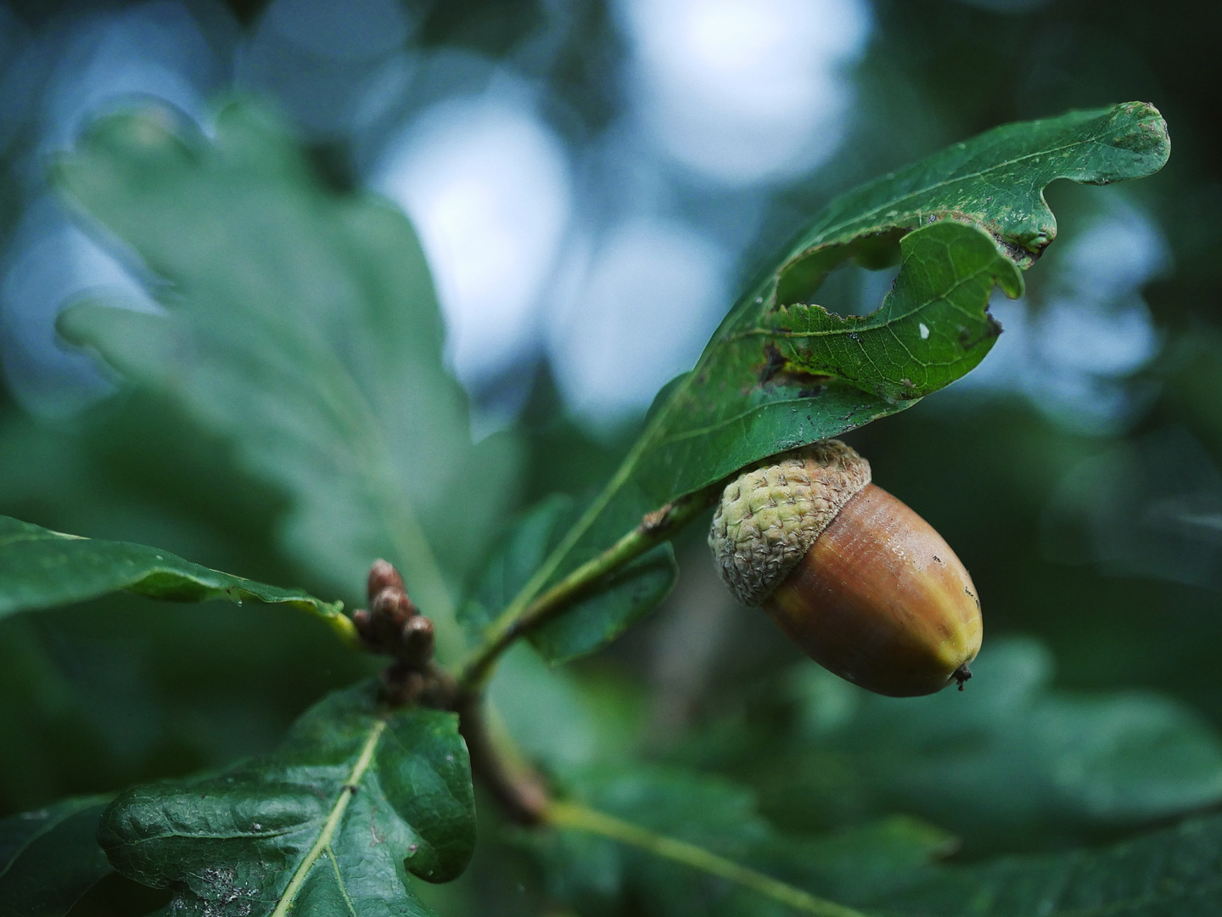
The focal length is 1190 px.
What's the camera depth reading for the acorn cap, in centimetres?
10.5 centimetres
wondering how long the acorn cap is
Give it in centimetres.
1.6 centimetres
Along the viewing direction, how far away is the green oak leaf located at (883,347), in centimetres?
9.7 centimetres
